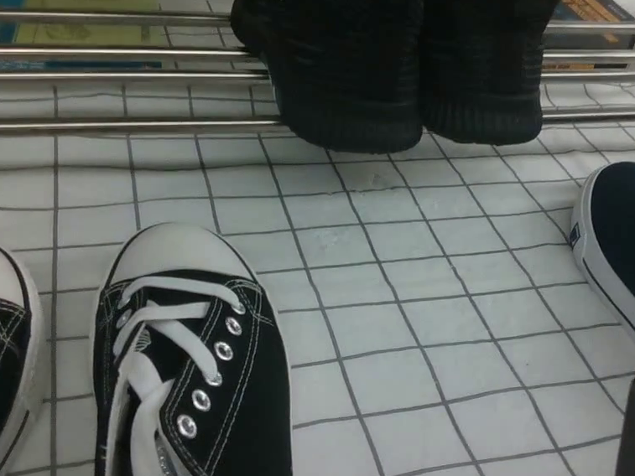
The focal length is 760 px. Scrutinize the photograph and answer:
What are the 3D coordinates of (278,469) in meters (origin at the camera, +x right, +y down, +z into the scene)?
(-0.016, 0.097, 0.318)

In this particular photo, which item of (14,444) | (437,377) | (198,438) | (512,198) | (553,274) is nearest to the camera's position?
(198,438)

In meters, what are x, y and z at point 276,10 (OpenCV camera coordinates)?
(-0.025, -0.143, 0.481)

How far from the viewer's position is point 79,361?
404mm

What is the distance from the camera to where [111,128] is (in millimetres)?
544

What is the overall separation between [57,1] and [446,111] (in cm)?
41.9

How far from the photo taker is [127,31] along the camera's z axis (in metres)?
0.687

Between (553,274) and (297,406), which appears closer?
(297,406)

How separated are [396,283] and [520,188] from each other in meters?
0.166

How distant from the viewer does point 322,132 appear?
45.8cm

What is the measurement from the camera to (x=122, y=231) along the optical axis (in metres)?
0.493

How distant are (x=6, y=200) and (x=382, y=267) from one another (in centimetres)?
24.3

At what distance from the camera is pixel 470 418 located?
1.308 feet

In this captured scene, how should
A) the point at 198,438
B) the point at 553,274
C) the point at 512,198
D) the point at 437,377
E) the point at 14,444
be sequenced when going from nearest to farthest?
the point at 198,438 < the point at 14,444 < the point at 437,377 < the point at 553,274 < the point at 512,198

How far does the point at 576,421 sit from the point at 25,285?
0.967 ft

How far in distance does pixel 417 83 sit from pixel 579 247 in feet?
0.533

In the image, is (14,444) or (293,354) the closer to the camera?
(14,444)

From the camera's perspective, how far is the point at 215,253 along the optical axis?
407mm

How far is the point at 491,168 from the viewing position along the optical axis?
0.608 meters

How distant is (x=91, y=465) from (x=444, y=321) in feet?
0.700

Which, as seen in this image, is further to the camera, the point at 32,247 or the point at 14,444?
the point at 32,247

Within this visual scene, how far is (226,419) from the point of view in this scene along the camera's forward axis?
31.8 cm

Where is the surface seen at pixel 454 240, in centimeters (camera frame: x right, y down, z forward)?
(9.6, 0.2, 52.4)
